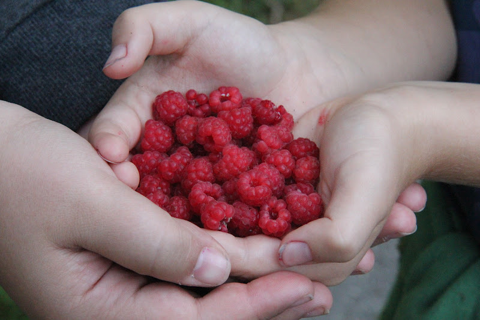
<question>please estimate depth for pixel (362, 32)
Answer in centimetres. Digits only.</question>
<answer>44</answer>
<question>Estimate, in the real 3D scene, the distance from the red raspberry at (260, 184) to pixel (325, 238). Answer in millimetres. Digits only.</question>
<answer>51</answer>
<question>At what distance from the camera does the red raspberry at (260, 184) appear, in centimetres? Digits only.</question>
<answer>32</answer>
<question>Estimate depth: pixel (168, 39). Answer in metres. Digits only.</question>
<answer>0.35</answer>
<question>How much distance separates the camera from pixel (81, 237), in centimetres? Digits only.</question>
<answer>28</answer>
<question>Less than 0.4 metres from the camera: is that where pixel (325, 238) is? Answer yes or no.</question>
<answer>Yes.</answer>
